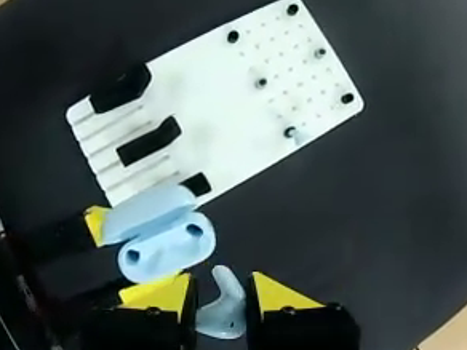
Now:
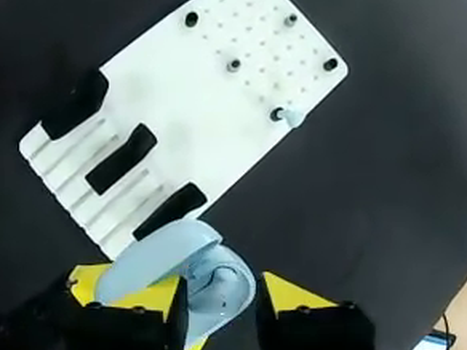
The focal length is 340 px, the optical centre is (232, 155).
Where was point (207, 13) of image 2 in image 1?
[247, 33]
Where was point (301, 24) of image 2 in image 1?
[329, 58]
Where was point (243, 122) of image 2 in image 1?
[259, 133]
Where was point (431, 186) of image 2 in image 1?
[421, 228]
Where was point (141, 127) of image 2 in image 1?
[171, 118]
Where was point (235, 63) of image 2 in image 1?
[263, 81]
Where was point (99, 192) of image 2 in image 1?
[125, 164]
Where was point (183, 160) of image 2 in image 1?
[201, 154]
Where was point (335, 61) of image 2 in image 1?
[352, 96]
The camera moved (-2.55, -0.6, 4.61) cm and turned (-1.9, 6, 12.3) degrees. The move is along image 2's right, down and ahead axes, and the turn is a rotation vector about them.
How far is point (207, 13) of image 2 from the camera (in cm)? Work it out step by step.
Match in image 1: (247, 33)
Lens distortion: too large to triangulate
Depth ≈ 30.6 cm
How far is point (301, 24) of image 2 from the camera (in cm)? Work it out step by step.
Match in image 1: (329, 58)
Lens distortion: too large to triangulate
Depth ≈ 32.5 cm
